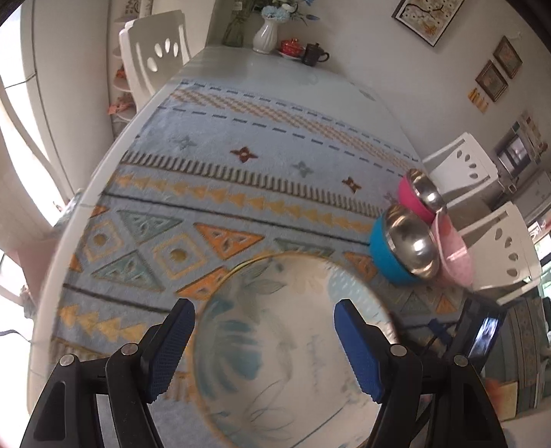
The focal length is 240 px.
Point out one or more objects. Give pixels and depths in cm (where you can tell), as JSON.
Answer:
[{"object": "large gold-rimmed plate", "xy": [288, 360], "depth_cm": 17.7}, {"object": "lit screen", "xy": [485, 337]}]

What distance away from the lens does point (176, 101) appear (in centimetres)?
38.7

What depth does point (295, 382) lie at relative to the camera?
6.54 inches

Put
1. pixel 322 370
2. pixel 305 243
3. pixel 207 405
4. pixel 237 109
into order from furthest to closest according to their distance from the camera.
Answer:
pixel 237 109, pixel 305 243, pixel 322 370, pixel 207 405

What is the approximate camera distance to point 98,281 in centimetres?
18.4

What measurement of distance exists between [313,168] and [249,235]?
7.24 inches

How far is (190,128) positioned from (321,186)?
0.234 metres

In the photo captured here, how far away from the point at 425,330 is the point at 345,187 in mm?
273

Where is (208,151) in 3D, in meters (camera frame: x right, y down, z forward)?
(-0.099, -0.109, 0.333)

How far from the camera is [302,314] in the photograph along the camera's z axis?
0.683 feet

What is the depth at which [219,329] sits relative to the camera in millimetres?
168

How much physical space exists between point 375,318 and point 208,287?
174 millimetres

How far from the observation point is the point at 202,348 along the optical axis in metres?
0.149

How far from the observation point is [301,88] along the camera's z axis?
0.607 metres

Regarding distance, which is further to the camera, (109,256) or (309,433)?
(109,256)

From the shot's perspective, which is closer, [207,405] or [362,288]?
[207,405]

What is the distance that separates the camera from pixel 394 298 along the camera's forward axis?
29.6 centimetres

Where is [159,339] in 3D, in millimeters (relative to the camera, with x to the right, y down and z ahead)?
(-43, 43, 73)
